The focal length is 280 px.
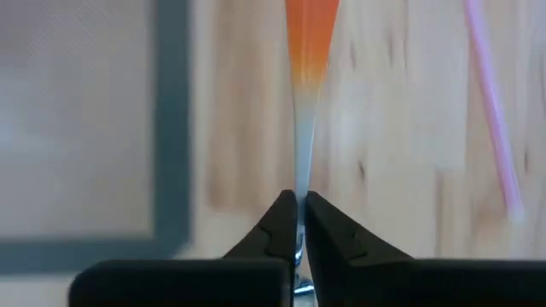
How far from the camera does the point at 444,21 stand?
0.190 m

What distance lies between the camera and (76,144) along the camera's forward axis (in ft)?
0.584

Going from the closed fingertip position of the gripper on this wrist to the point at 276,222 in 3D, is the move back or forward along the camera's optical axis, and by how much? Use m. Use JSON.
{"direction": "back", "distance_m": 0.033}

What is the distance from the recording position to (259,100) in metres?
0.184

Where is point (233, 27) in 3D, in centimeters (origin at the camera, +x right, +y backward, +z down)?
(-2.7, -18.4, -8.5)

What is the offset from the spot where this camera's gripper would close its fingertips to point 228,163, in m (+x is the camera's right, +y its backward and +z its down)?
(-0.041, -0.073, -0.013)

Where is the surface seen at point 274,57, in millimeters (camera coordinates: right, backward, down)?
(0, -185, -65)

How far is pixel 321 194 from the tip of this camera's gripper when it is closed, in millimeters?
79

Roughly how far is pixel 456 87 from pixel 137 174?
0.224m

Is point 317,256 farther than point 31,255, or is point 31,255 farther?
point 31,255

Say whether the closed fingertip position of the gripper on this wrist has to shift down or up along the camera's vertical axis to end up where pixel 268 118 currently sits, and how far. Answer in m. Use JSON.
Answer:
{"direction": "up", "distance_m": 0.042}

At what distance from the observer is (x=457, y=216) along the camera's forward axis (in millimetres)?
189

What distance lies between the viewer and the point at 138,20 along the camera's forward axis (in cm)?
18.1

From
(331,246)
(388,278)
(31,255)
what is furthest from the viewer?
(31,255)

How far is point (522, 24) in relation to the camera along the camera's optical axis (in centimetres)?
19.3

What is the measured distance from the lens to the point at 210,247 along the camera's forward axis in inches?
7.14

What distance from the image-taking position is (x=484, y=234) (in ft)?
0.623

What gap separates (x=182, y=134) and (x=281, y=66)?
0.079m

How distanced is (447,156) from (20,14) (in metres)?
0.297

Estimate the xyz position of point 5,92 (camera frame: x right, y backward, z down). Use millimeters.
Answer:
(-172, -176, -40)

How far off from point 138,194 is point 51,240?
0.063 meters

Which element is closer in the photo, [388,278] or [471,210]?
[388,278]

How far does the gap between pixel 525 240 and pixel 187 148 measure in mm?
240

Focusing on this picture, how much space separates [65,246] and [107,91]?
10.4 cm

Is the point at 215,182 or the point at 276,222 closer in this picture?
the point at 276,222

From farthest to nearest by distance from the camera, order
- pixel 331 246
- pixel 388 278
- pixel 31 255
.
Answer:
1. pixel 31 255
2. pixel 331 246
3. pixel 388 278

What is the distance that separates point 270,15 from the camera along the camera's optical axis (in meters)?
0.185
